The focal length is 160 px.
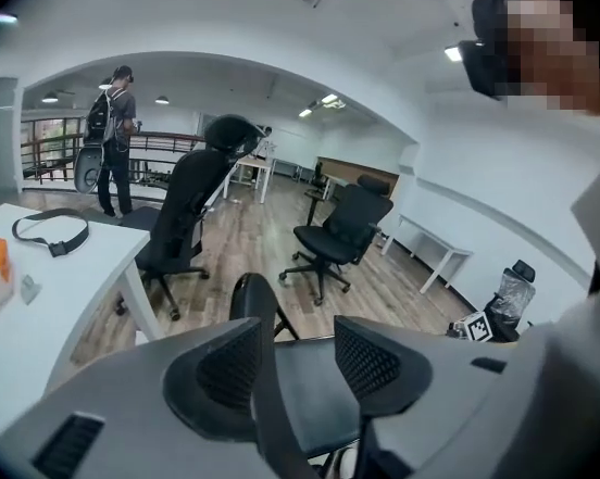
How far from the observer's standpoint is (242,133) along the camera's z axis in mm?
524

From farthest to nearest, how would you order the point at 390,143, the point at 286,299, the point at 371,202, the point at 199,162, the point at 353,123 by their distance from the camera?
the point at 353,123 → the point at 390,143 → the point at 371,202 → the point at 286,299 → the point at 199,162

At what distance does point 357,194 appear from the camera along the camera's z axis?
5.176 feet

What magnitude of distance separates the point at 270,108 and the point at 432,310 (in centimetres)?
686.1

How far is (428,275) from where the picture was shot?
8.004 feet

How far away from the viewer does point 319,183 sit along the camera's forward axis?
542.5 centimetres

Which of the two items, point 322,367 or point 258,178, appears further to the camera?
point 258,178

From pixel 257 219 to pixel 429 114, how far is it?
3.996 metres

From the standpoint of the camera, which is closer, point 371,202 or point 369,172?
point 371,202

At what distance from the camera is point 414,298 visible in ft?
5.671

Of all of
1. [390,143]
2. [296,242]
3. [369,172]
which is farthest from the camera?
[369,172]

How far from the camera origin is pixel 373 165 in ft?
13.371

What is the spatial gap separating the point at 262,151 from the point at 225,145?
15.850 feet

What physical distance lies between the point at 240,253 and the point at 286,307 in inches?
29.44

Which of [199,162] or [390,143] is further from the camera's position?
[390,143]

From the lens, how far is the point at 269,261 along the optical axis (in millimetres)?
1629

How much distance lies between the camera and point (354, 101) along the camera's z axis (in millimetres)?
2004

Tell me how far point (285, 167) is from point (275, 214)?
3.741m

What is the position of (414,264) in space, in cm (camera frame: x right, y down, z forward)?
(213.8, 46.4, 267.9)

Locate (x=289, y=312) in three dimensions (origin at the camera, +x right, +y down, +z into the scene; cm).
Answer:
(-7.7, 54.5, 116.0)

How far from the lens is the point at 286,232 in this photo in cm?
230.2

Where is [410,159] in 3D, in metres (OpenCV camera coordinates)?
(2.294, -1.681, 2.842)

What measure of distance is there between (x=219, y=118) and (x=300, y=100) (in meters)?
6.163
